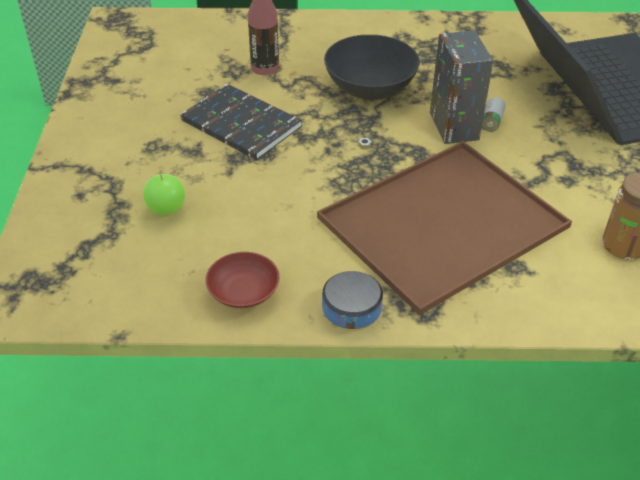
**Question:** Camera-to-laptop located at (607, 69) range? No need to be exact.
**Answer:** 1.6 metres

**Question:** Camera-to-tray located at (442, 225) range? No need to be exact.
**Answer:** 1.3 metres

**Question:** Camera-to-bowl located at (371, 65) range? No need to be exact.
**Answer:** 1.6 metres

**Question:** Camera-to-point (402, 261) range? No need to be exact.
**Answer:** 1.3 metres

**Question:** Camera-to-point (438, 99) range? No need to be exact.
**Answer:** 1.5 metres

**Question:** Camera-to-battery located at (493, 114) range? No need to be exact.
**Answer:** 1.5 metres

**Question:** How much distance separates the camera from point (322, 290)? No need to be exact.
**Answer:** 1.2 metres

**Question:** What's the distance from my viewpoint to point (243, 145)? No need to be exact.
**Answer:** 1.4 metres

